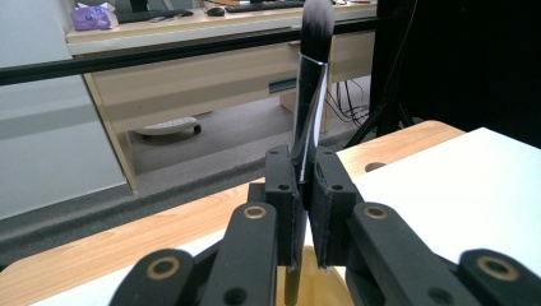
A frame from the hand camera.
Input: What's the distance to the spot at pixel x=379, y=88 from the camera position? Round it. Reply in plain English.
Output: The spot at pixel x=379, y=88 has a depth from the camera of 150 centimetres.
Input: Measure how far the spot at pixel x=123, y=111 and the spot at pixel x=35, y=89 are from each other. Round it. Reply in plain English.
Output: The 3D distance between the spot at pixel x=123, y=111 and the spot at pixel x=35, y=89 comes to 31 centimetres.
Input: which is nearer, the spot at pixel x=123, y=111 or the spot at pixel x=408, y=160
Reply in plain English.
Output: In this photo, of the spot at pixel x=123, y=111 and the spot at pixel x=408, y=160, the one closer to the camera is the spot at pixel x=408, y=160.
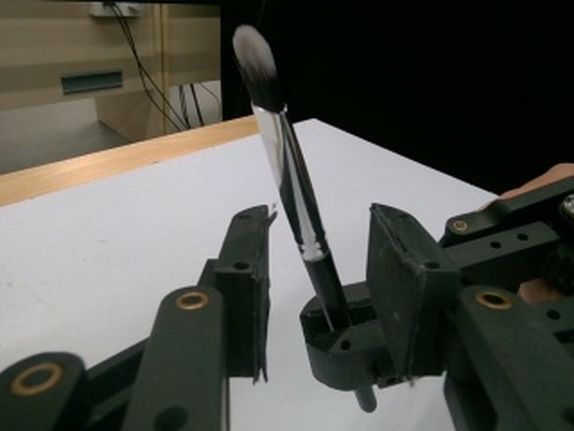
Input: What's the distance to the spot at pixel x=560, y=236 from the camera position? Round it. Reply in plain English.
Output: The spot at pixel x=560, y=236 has a depth from the camera of 14 centimetres.
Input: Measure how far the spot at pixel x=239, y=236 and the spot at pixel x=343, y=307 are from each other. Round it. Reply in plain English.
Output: The 3D distance between the spot at pixel x=239, y=236 and the spot at pixel x=343, y=307 comes to 4 centimetres.
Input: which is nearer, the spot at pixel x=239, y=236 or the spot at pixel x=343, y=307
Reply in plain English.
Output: In this photo, of the spot at pixel x=239, y=236 and the spot at pixel x=343, y=307, the one closer to the camera is the spot at pixel x=239, y=236.
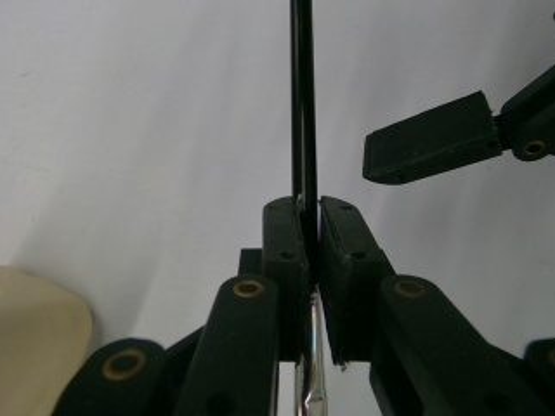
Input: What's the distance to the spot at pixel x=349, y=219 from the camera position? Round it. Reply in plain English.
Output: The spot at pixel x=349, y=219 has a depth from the camera of 9 centimetres.
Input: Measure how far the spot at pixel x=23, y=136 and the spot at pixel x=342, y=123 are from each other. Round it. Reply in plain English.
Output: The 3D distance between the spot at pixel x=23, y=136 and the spot at pixel x=342, y=123 comes to 21 centimetres.
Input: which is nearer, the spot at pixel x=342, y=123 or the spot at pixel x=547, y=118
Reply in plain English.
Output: In this photo, of the spot at pixel x=342, y=123 and the spot at pixel x=547, y=118, the one closer to the camera is the spot at pixel x=547, y=118.
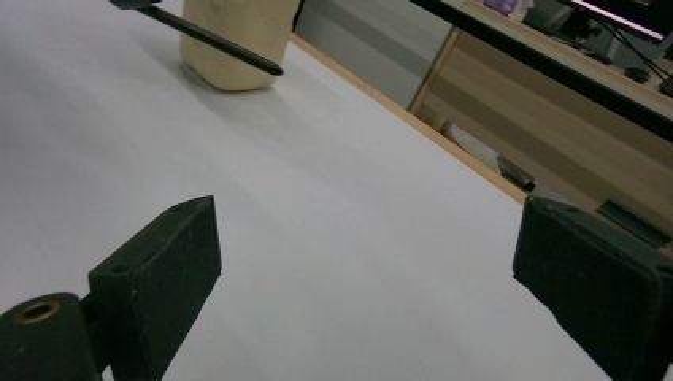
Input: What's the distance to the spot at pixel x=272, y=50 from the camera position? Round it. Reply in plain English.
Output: The spot at pixel x=272, y=50 has a depth from the camera of 34 centimetres.
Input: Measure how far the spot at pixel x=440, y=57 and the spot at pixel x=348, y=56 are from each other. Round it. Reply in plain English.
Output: The 3D distance between the spot at pixel x=440, y=57 and the spot at pixel x=348, y=56 comes to 44 centimetres.
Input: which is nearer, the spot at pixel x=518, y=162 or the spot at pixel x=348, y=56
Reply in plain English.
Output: In this photo, of the spot at pixel x=518, y=162 and the spot at pixel x=348, y=56, the one closer to the camera is the spot at pixel x=518, y=162.
